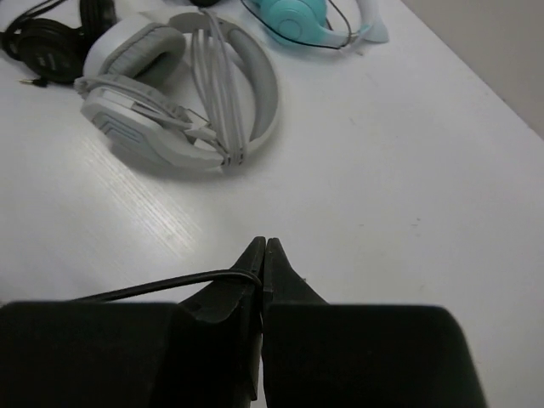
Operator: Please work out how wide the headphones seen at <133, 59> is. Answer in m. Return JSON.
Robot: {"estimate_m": 0.203}
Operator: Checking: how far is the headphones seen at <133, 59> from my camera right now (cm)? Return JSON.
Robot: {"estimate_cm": 33.2}
